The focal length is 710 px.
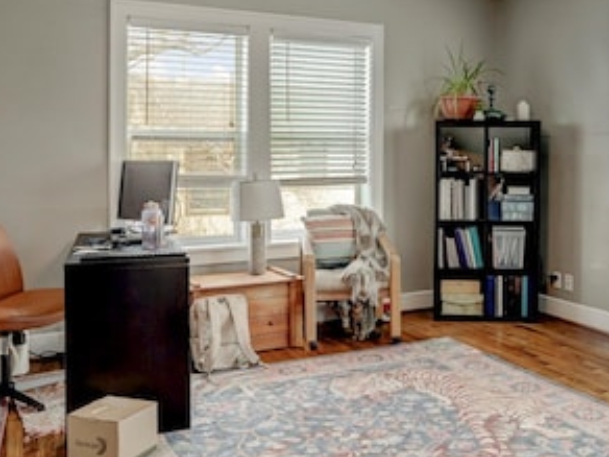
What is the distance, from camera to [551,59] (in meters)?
5.23

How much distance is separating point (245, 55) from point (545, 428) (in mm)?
3256

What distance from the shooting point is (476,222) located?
5373 millimetres

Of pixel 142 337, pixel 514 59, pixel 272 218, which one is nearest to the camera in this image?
pixel 142 337

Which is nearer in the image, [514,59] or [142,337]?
[142,337]

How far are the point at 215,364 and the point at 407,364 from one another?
3.70 feet

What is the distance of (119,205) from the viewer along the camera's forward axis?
4.56 m

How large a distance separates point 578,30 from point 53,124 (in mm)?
3656

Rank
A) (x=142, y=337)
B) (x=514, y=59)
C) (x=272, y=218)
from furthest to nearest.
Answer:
(x=514, y=59)
(x=272, y=218)
(x=142, y=337)

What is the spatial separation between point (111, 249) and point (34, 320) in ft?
1.69

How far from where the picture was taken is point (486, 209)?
534cm

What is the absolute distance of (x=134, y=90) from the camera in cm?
483

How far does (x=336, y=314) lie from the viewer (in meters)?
5.20

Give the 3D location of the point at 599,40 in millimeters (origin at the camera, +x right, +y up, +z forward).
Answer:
(2103, 1340, 4769)

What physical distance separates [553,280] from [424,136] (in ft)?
5.06

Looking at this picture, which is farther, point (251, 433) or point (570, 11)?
point (570, 11)

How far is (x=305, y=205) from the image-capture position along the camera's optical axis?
17.7 feet

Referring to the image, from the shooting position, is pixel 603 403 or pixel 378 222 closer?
pixel 603 403

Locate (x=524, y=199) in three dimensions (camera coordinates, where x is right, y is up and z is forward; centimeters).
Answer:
(169, 22, 526)

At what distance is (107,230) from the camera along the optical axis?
4.80 meters

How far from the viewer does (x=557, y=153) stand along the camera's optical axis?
524 centimetres

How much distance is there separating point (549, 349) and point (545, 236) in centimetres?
123

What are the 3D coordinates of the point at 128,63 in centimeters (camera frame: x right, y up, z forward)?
(-113, 108, 480)
